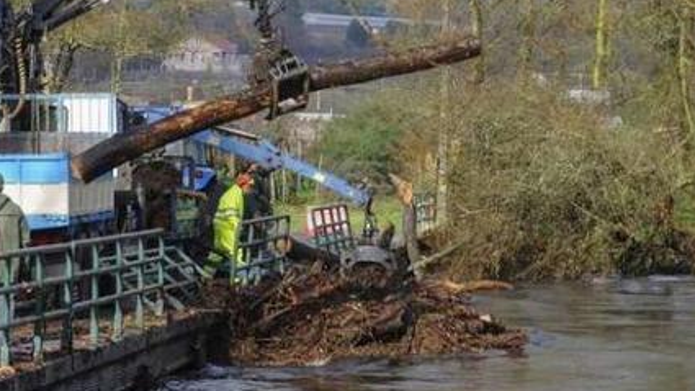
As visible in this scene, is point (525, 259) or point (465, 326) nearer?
point (465, 326)

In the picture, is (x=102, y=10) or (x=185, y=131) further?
(x=102, y=10)

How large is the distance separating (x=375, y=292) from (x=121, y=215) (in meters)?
3.30

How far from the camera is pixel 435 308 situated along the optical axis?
2896cm

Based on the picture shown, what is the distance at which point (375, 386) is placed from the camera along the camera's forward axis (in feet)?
81.0

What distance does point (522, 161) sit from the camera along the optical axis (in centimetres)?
4257

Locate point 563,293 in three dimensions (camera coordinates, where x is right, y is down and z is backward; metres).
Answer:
(3.49, 1.59, -38.95)

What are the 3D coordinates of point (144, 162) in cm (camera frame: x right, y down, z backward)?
(-250, -40, -2951)

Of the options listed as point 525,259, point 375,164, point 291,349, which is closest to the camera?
point 291,349

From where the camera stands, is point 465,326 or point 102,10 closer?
point 465,326

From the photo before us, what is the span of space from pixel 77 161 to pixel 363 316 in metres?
4.58

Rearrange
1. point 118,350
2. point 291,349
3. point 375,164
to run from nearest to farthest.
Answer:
point 118,350, point 291,349, point 375,164

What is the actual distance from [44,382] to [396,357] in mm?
8435

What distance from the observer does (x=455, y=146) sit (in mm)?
43460

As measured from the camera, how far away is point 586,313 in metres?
34.8

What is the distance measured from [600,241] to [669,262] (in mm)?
1843

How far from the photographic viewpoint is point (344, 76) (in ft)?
84.2

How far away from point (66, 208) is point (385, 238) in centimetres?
1239

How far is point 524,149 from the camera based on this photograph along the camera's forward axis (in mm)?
42761

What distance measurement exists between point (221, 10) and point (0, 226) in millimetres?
28650

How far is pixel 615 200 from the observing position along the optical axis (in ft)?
139

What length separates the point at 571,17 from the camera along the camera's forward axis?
4803 centimetres

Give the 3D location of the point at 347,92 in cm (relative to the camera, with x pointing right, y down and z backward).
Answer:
(0, -333, -7770)
